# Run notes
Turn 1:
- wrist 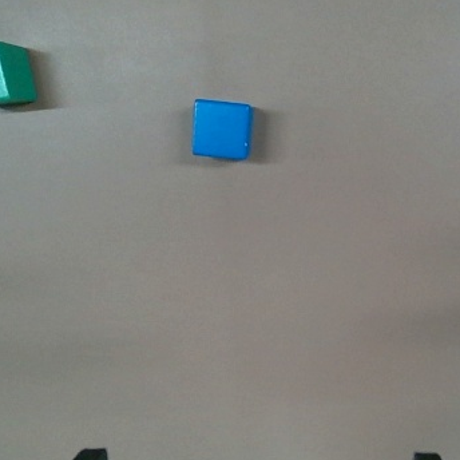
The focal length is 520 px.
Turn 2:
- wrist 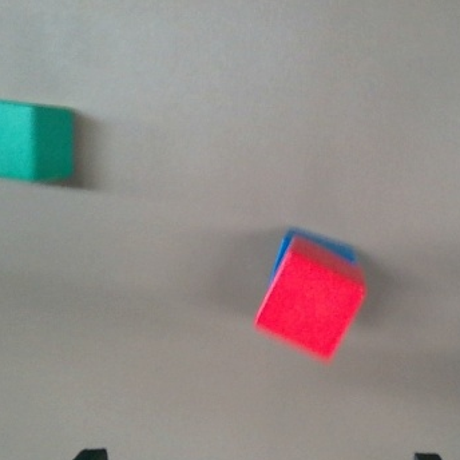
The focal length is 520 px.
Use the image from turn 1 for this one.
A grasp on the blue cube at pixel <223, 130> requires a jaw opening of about 53 mm.
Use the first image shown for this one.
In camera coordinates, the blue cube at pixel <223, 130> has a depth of 462 mm.
